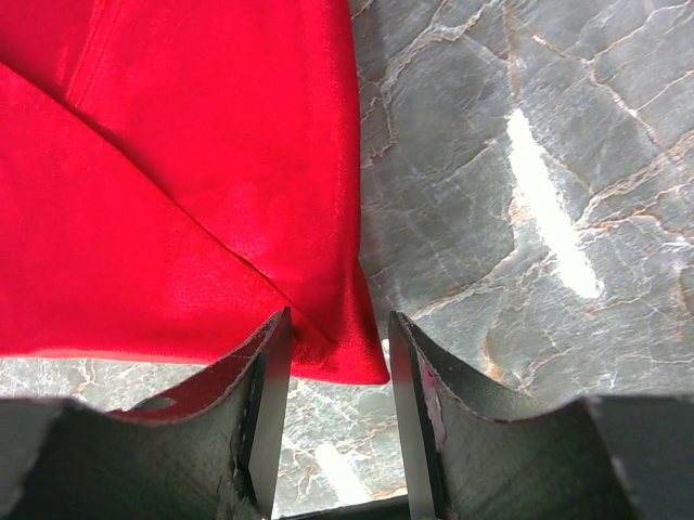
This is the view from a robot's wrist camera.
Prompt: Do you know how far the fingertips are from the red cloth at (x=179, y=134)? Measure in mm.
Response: 89 millimetres.

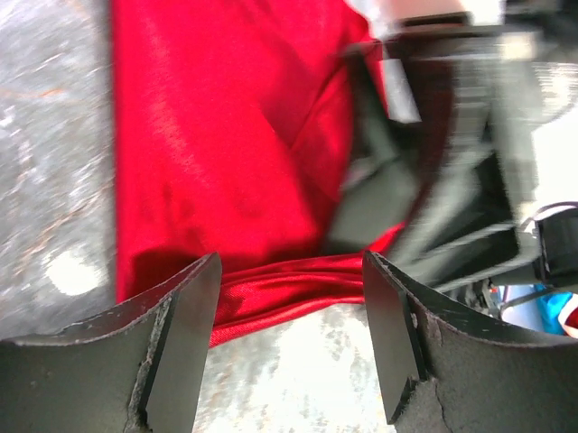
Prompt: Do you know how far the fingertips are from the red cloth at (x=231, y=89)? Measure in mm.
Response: 96 millimetres.

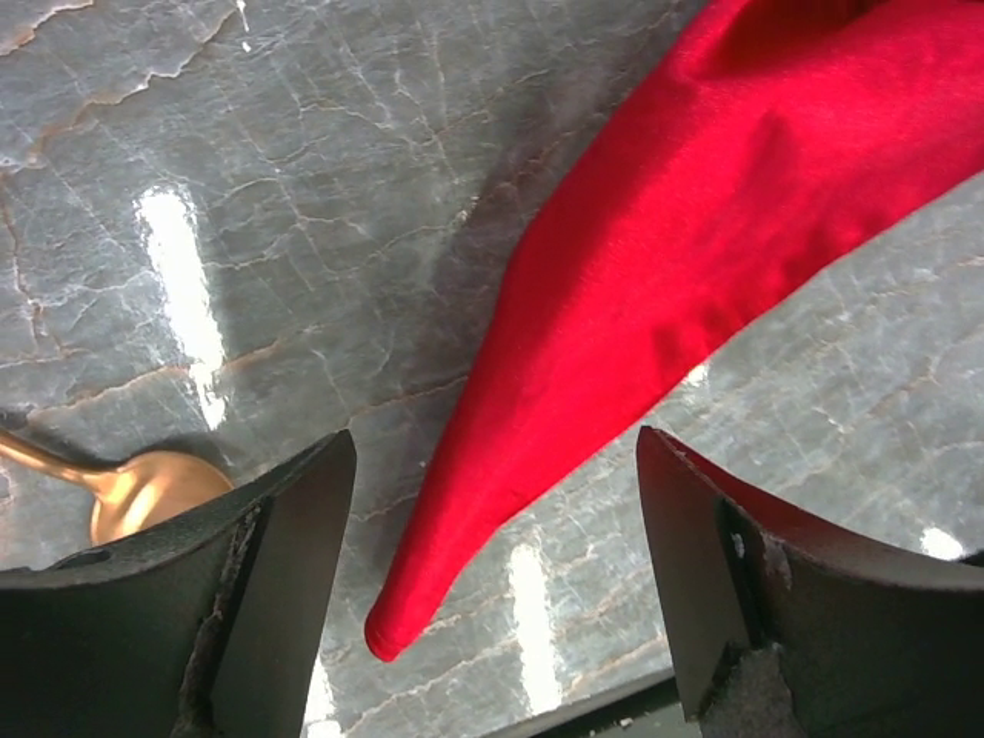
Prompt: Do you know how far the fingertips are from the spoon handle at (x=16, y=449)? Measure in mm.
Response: 133 millimetres.

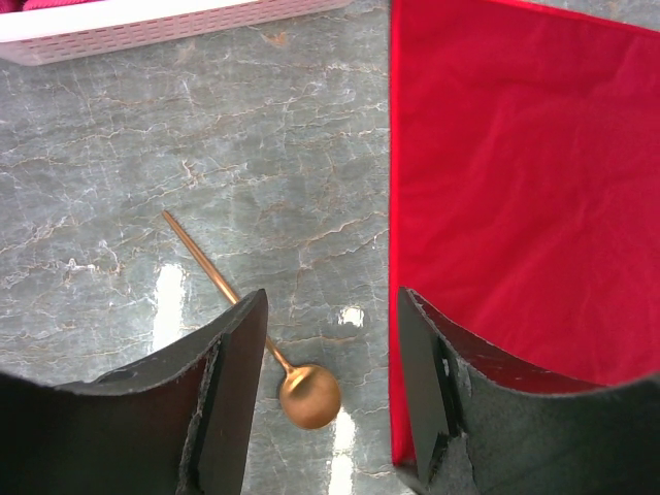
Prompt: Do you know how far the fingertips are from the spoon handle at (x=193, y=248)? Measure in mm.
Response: 206 millimetres.

